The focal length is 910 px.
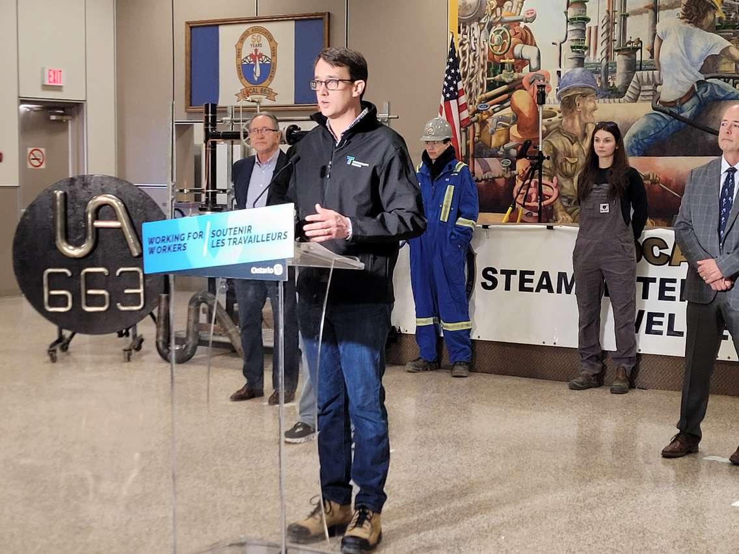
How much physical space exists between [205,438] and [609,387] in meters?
3.66

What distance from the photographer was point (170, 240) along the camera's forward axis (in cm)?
221

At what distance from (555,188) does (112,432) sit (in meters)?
5.79

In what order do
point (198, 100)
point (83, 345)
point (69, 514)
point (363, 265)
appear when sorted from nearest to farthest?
1. point (363, 265)
2. point (69, 514)
3. point (83, 345)
4. point (198, 100)

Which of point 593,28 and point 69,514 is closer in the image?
point 69,514

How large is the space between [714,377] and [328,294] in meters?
3.46

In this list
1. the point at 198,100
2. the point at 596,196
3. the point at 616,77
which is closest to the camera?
the point at 596,196

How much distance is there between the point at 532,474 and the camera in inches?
149

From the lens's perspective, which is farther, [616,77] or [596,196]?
[616,77]

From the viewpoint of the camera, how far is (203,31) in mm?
10656

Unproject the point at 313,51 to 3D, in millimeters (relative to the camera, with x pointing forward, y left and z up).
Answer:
(10102, 615, 2501)

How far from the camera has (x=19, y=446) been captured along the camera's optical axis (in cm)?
414

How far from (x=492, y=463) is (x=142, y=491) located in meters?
1.46

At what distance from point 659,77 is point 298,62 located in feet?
12.7

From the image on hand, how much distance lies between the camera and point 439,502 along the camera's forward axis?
338cm

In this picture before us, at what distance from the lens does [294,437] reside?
2.50m

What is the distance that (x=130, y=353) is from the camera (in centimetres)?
628

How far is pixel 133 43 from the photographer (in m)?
11.0

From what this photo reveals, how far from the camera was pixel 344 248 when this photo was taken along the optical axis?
2.71 m

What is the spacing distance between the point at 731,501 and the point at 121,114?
932 centimetres

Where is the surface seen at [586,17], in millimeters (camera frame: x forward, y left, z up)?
(8766, -2083, 2489)

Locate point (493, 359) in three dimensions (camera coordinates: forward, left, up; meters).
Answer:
(5.93, -0.81, -0.54)

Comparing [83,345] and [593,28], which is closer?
[83,345]
